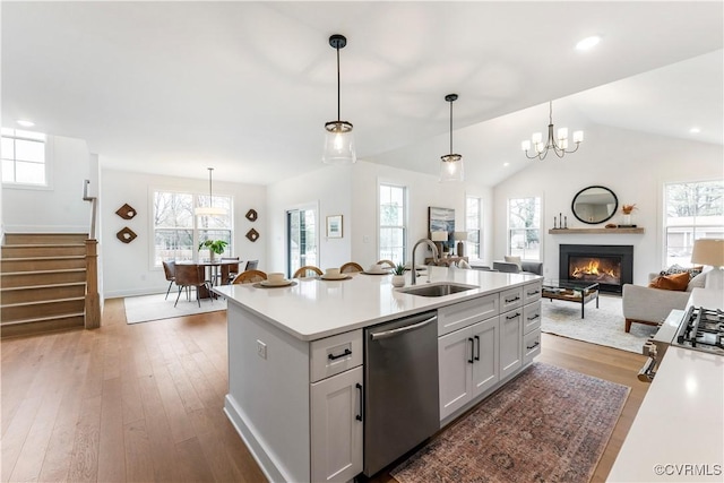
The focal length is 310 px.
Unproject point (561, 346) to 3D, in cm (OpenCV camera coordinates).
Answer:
(219, 115, 337)

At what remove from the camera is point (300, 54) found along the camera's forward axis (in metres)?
2.24

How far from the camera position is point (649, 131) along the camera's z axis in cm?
588

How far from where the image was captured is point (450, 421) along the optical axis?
6.68 ft

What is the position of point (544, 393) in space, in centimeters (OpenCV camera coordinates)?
(144, 119, 242)

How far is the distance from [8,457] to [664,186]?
30.2ft

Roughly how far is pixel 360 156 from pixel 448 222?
9.75 ft

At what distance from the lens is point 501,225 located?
8.37 metres

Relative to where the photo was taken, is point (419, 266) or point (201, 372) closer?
point (201, 372)

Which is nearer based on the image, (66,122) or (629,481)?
(629,481)

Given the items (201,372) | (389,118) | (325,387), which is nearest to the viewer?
(325,387)

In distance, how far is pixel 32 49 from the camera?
2178 millimetres

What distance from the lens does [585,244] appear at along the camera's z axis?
6.89 m

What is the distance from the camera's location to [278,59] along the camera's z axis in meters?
2.30

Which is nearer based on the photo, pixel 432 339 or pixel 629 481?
pixel 629 481

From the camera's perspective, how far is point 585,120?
21.0ft

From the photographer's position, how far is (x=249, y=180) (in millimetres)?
7145

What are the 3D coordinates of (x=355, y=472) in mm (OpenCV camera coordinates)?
(-30, 1100, 1465)

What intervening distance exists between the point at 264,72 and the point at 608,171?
289 inches

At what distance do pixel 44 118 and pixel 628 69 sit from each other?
18.6 ft

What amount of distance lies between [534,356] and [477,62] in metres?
2.59

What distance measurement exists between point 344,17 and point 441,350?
209 cm

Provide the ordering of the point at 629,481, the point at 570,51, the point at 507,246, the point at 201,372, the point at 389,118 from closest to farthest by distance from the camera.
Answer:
the point at 629,481
the point at 570,51
the point at 201,372
the point at 389,118
the point at 507,246
